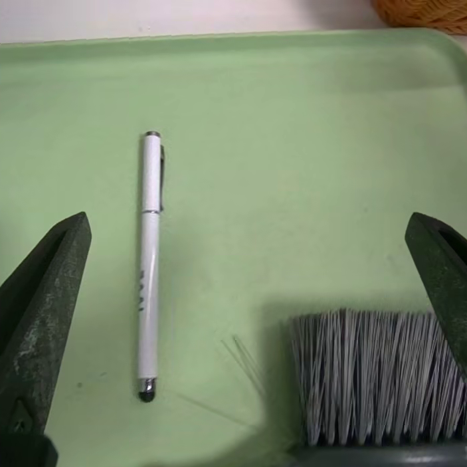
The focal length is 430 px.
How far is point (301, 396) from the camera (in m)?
0.200
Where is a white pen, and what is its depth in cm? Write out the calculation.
Location: (153, 150)
Edges: (145, 401), (154, 131)
Size in pixels = √((154 − 145)² + (401 − 131)²) = 270 px
Real size ≈ 14.0 cm
Depth = focal length × real size ÷ size in pixels = 430 × 14.0 ÷ 270 = 22.3 cm
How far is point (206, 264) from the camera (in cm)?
23.0
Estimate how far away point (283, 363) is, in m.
0.224
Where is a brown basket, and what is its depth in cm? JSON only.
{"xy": [460, 20], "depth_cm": 30.7}
